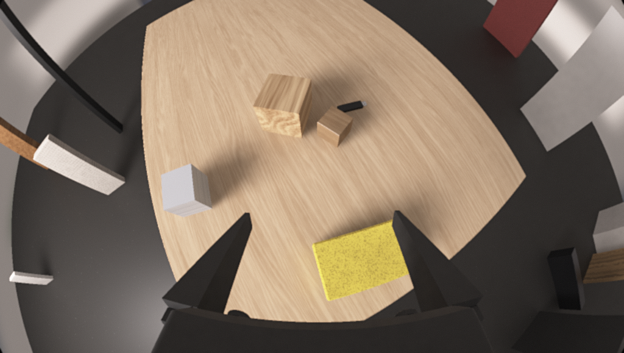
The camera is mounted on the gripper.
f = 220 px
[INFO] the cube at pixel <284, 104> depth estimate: 245 millimetres
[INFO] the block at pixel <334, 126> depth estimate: 261 millimetres
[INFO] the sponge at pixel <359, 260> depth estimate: 206 millimetres
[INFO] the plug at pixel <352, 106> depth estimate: 303 millimetres
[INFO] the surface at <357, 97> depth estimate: 316 millimetres
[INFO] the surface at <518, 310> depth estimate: 794 millimetres
